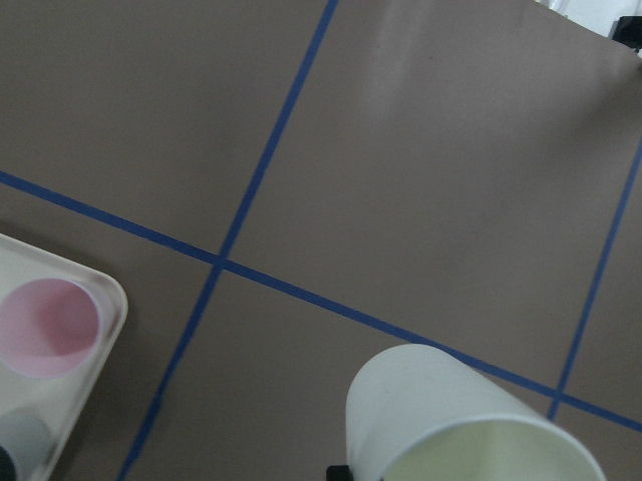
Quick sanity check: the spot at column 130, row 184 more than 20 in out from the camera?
No
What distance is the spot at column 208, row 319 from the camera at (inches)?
That's 17.7 in.
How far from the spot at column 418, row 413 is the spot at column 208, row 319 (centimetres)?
That's roughly 32.4 cm.
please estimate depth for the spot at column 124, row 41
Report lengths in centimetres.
Maybe 44.3 cm.
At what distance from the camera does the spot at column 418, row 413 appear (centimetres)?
Looks like 15.7 cm.
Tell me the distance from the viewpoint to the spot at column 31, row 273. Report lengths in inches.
16.4 in or so.
